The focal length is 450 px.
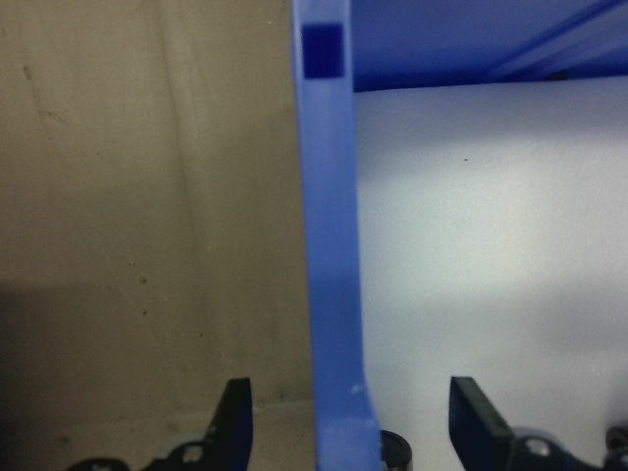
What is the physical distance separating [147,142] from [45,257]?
0.259ft

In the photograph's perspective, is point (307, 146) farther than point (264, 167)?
No

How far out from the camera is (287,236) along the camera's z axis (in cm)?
23.2

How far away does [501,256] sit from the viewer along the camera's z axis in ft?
0.721

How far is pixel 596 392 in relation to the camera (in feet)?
0.757

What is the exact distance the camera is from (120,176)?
0.225 meters

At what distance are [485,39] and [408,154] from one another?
0.223ft

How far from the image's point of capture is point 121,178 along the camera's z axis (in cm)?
22.5

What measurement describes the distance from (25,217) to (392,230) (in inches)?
7.18

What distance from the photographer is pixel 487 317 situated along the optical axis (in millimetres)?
224

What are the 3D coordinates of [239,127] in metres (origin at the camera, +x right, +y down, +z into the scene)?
(-0.038, -0.053, 0.223)

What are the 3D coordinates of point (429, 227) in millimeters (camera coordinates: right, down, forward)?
(53, -4, 217)

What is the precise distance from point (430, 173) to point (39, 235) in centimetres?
19.6

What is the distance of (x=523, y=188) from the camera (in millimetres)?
215

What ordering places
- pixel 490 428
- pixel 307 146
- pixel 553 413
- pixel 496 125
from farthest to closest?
pixel 553 413 > pixel 496 125 > pixel 490 428 > pixel 307 146

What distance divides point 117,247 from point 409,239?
5.76 inches

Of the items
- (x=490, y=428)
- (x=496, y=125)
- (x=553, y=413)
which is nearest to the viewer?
(x=490, y=428)

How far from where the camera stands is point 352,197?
94 millimetres

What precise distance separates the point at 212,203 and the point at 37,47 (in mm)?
110

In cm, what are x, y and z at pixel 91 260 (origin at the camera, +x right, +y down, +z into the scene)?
(-11.5, 1.3, 23.1)

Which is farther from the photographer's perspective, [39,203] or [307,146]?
[39,203]

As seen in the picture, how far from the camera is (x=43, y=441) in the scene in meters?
0.244
